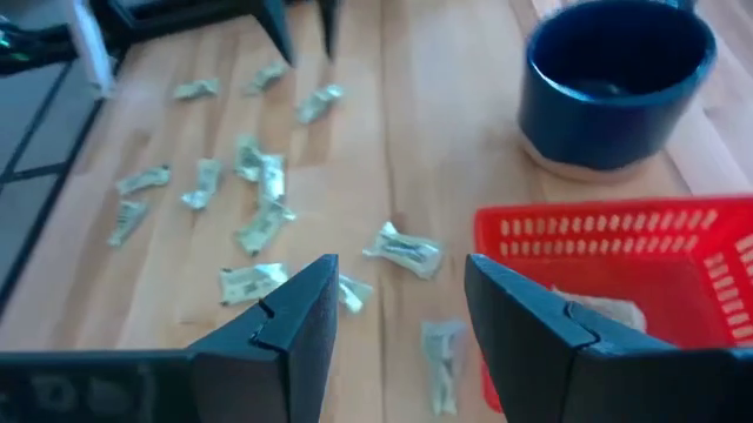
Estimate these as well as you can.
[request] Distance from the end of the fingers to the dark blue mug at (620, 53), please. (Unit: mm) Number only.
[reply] 284
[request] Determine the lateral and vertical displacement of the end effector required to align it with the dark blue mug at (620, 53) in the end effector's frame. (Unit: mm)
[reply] 175 to the right and 66 up
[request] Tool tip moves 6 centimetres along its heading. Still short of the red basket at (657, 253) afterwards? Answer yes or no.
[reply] yes
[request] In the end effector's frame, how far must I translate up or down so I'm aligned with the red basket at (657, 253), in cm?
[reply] 5.6 down
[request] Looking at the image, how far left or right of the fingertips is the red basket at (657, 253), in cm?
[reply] 17.2 to the right
